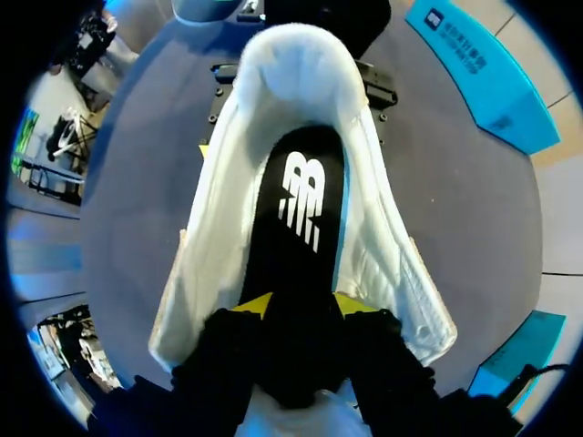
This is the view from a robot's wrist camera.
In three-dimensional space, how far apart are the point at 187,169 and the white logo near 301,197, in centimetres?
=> 12.4
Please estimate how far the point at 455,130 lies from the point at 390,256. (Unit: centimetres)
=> 24.0
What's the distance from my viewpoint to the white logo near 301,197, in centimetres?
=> 11.3
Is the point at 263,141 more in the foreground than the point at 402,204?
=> yes
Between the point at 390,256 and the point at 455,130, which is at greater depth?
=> point at 455,130
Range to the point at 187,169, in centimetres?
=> 15.5
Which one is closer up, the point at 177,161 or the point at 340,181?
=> point at 340,181
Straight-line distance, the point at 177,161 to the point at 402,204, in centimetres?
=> 22.4
